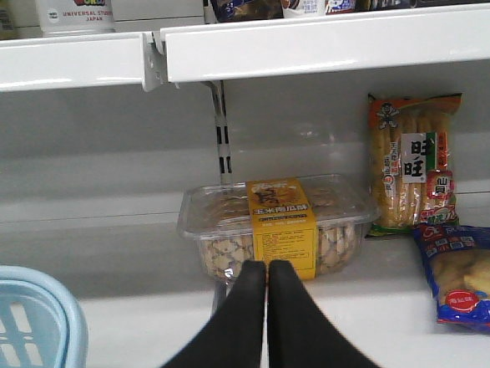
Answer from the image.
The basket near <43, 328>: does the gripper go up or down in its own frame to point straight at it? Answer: down
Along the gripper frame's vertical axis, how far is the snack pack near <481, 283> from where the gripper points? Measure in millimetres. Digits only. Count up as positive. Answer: -167
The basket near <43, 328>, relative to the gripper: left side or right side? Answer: left
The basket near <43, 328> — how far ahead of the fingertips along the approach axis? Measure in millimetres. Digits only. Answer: 133
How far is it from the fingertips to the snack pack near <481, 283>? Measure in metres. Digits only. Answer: 0.370
